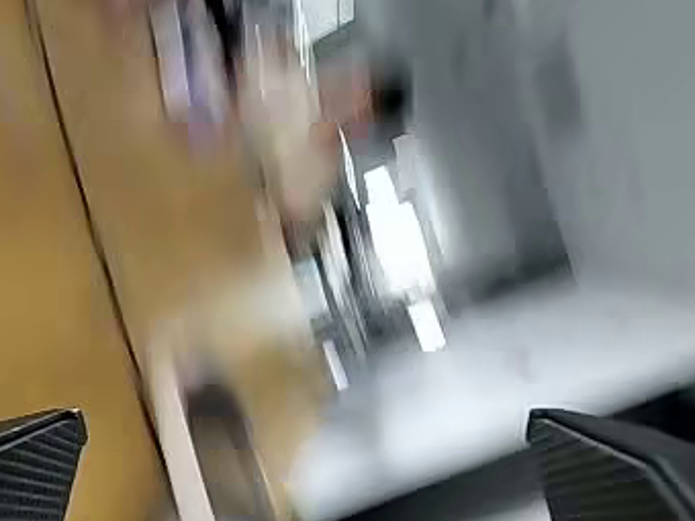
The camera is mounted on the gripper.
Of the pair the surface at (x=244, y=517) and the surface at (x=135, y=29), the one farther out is the surface at (x=135, y=29).
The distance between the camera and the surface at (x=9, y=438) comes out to 7.7 centimeters.
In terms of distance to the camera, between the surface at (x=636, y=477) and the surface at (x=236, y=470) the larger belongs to the surface at (x=236, y=470).
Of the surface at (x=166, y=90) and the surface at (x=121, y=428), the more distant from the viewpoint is the surface at (x=166, y=90).
